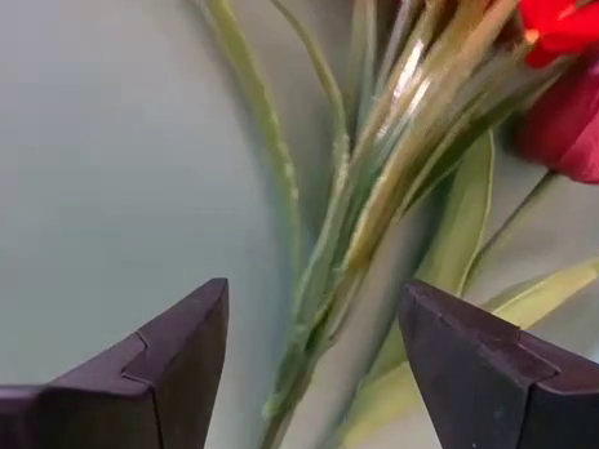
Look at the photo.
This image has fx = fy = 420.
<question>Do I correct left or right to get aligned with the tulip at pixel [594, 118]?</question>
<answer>Right.</answer>
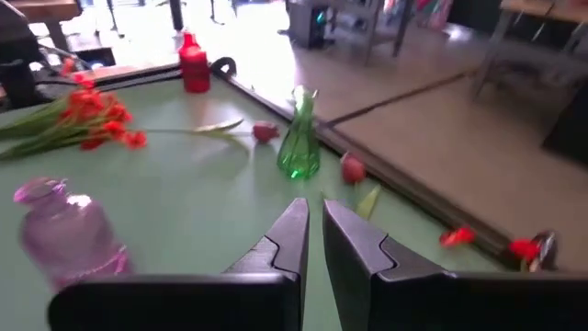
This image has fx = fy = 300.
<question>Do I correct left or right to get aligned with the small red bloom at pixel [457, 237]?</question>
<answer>Right.</answer>
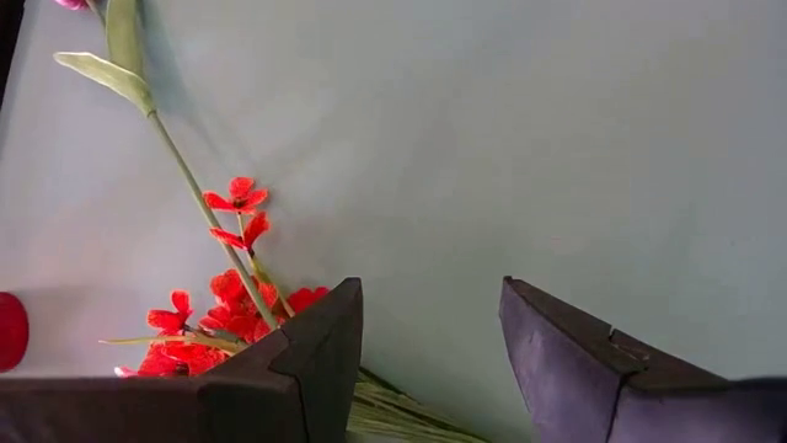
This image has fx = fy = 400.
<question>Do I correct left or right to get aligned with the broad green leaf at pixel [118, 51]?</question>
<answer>Left.</answer>
